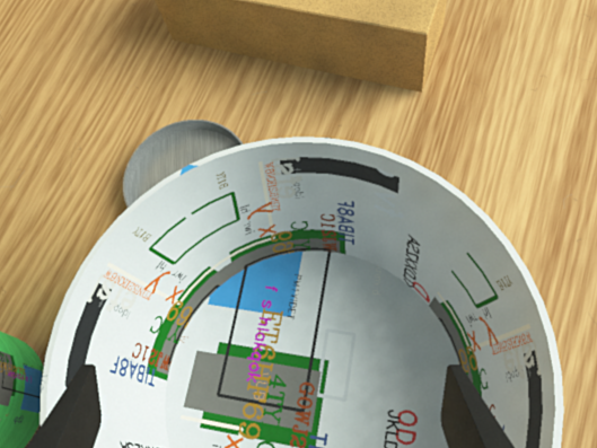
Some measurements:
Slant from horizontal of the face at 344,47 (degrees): 90
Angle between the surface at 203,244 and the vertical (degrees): 15
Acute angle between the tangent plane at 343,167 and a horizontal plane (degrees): 77
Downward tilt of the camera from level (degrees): 67
